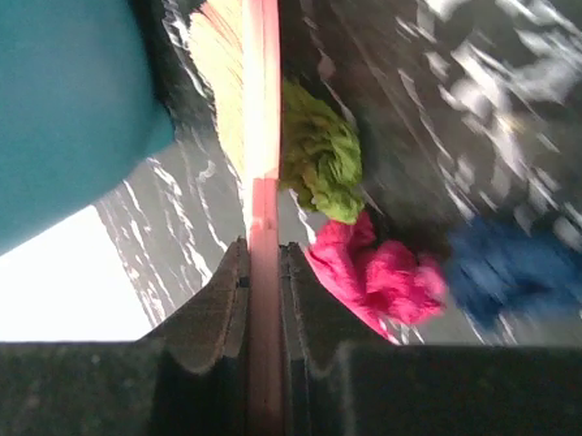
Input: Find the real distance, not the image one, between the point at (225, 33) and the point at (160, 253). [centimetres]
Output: Somewhere around 31.1 centimetres.
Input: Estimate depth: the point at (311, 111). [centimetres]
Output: It's roughly 19.4 centimetres from the lens.
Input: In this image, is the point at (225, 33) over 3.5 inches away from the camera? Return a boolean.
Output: True
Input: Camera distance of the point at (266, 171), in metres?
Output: About 0.137 metres.
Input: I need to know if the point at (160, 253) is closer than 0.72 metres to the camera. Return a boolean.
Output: True
